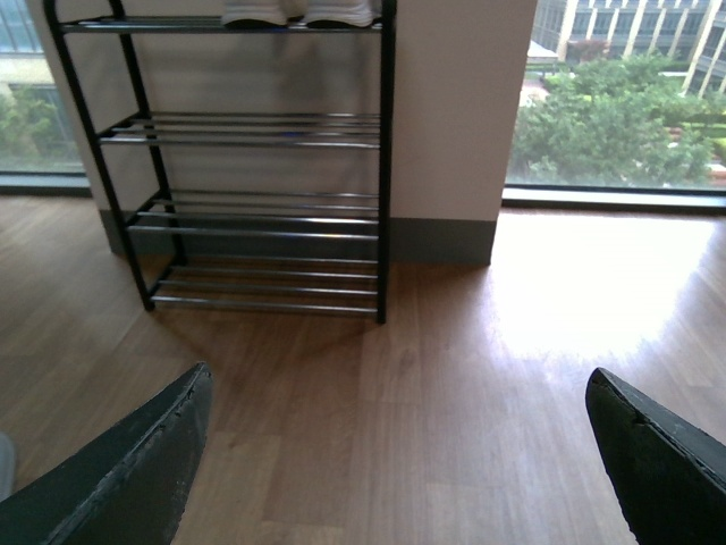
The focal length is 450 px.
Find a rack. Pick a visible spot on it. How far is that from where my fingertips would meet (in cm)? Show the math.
Where the fingertips would meet: pixel (398, 379), depth ≈ 10.0 cm
Rack: pixel (342, 277), depth ≈ 102.4 cm
Forward = object depth − fingertip depth = 102.4 − 10.0 = 92.4 cm
Right of the fingertips ≈ -5.6 cm
Down from the fingertips ≈ -2.3 cm
Straight-line distance = √(forward² + right² + down²) = √(92.4² + (-5.6)² + (-2.3)²) = 92.6 cm
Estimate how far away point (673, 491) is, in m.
0.074
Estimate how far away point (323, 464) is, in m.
0.639
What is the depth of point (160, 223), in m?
1.085
